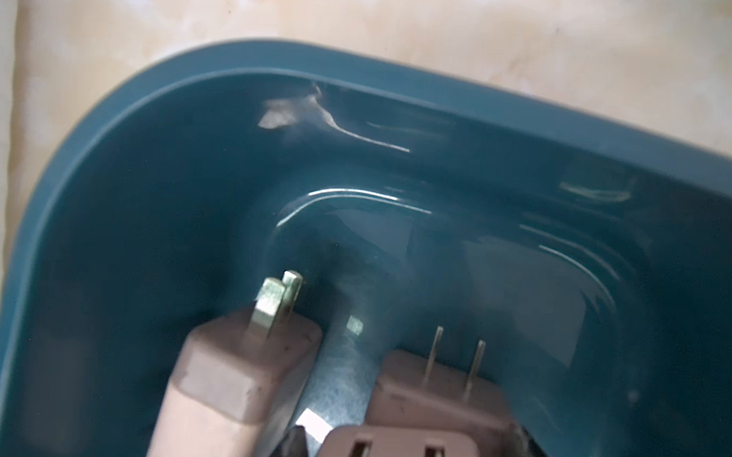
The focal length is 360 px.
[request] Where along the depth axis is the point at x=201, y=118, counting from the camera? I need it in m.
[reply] 0.079 meters
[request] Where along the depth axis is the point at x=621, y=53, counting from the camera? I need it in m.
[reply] 0.115 meters
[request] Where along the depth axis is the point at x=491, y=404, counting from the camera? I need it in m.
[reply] 0.099 meters
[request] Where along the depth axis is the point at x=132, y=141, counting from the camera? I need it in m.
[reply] 0.076 meters
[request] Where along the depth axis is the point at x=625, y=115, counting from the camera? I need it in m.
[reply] 0.114 meters
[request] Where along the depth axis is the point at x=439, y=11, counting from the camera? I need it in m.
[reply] 0.128 meters
